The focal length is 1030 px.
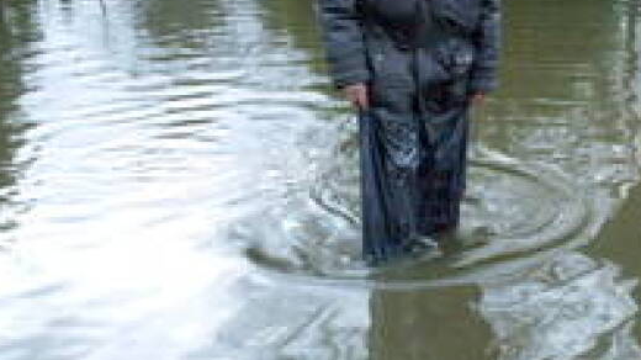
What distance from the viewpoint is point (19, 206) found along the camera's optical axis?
6.00 metres

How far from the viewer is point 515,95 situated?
7.94 metres

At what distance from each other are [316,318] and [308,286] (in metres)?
0.32

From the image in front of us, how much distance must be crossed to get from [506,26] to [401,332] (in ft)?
24.6

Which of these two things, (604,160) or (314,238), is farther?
(604,160)

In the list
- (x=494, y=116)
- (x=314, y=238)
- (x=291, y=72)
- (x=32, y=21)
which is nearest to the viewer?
(x=314, y=238)

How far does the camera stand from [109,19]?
13603 mm

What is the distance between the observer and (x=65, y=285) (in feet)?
15.9

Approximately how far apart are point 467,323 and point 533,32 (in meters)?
6.99

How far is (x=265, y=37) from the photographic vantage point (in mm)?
11487

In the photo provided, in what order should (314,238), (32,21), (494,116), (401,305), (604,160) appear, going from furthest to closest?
(32,21) > (494,116) > (604,160) > (314,238) > (401,305)

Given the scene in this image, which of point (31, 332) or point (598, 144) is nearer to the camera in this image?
point (31, 332)

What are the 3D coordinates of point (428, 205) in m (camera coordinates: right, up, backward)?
(0.52, -0.12, -4.90)

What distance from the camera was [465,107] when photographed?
4.76m

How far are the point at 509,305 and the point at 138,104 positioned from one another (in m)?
4.78

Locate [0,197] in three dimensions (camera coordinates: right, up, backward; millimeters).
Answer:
(-1897, -103, -6188)

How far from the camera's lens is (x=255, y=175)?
6270 mm

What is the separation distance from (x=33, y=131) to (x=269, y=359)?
14.0ft

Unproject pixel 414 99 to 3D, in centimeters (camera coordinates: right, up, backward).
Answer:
(42, 36, -456)

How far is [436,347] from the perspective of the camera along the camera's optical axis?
160 inches

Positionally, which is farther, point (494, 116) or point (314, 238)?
point (494, 116)

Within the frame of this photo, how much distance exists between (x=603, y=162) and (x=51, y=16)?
10.0m
